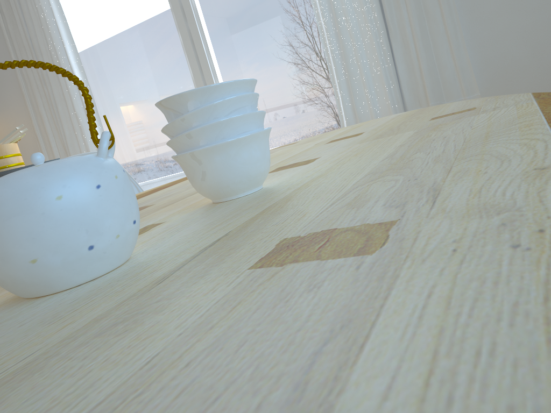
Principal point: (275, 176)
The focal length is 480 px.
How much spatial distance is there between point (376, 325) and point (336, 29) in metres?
2.74

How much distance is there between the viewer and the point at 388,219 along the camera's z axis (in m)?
0.34

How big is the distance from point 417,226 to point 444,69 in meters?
2.44

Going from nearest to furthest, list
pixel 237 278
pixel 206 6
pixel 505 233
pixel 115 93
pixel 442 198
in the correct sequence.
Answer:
pixel 505 233 → pixel 237 278 → pixel 442 198 → pixel 206 6 → pixel 115 93

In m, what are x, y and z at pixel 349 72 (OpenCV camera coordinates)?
(0.42, -0.59, 2.71)

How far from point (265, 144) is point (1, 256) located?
1.21 feet

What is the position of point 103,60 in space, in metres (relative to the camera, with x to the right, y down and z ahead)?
(-1.35, -0.91, 3.74)

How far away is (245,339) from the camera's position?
0.21m

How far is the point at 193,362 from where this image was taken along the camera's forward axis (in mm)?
206

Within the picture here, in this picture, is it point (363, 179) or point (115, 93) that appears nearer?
point (363, 179)

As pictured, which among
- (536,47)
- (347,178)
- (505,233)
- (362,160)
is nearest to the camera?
(505,233)

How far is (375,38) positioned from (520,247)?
2.53 meters

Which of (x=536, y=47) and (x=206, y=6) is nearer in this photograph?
(x=536, y=47)

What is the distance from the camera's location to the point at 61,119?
378 cm

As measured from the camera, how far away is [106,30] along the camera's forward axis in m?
3.65

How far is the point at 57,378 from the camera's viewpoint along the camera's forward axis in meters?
0.23

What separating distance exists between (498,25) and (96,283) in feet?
8.41

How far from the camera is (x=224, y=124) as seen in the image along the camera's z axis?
0.63 meters

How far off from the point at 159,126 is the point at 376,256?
3.54 metres

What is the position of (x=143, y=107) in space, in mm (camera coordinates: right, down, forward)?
(-1014, -534, 3671)

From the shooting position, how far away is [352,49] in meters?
2.69

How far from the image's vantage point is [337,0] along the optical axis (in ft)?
8.76

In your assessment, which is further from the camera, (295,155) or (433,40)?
(433,40)
